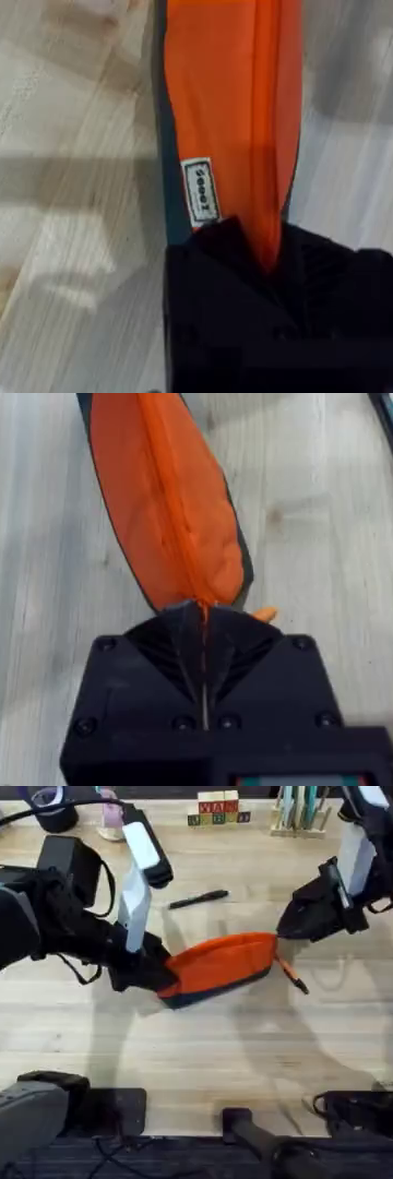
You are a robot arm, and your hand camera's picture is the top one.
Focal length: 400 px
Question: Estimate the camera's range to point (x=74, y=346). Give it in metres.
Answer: It's about 0.234 metres away.

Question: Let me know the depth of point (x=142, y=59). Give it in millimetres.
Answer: Maybe 254 millimetres.

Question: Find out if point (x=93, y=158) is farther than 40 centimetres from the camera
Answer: Nope.

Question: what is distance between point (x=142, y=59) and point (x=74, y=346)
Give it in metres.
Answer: ~0.184 metres

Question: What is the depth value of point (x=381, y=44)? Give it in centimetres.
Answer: Depth: 30.7 centimetres.

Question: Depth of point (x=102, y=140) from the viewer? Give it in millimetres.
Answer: 244 millimetres.

